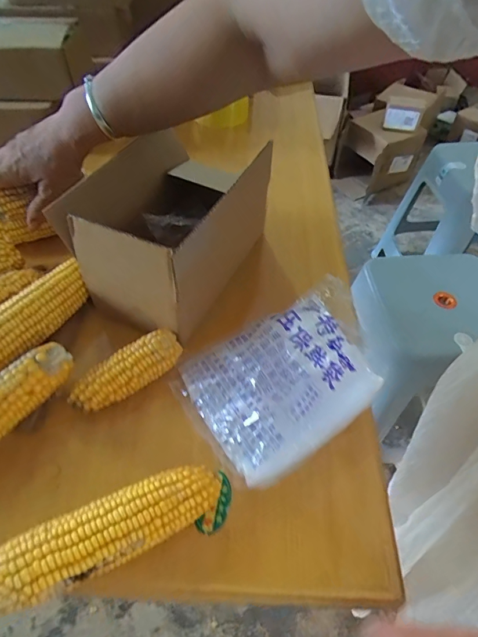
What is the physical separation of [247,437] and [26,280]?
0.910 feet

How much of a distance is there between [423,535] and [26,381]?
480 millimetres

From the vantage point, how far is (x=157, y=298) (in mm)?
376

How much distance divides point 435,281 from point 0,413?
2.891 feet

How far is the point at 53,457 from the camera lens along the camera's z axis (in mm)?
348

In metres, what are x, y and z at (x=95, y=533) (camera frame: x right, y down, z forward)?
(-0.096, 0.144, 0.270)

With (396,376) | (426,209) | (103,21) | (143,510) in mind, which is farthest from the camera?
(426,209)

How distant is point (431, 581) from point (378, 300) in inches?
20.83

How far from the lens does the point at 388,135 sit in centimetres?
156.7

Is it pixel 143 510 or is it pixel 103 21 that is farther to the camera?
pixel 103 21

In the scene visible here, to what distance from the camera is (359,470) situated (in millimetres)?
347

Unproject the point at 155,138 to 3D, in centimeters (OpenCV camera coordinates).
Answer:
(-8.5, -18.2, 41.0)

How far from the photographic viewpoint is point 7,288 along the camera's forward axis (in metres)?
0.408

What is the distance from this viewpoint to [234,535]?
312 millimetres

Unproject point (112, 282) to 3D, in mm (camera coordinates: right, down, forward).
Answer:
(-120, -34, 383)

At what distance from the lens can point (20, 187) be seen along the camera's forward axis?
446mm

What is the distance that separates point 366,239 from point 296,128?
900mm

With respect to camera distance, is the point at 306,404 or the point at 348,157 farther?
the point at 348,157

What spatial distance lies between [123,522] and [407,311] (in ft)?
2.617

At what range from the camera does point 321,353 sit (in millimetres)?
361

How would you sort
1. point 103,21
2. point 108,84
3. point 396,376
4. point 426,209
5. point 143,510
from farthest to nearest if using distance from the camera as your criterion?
1. point 426,209
2. point 396,376
3. point 103,21
4. point 108,84
5. point 143,510

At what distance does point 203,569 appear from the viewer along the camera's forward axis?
11.75 inches
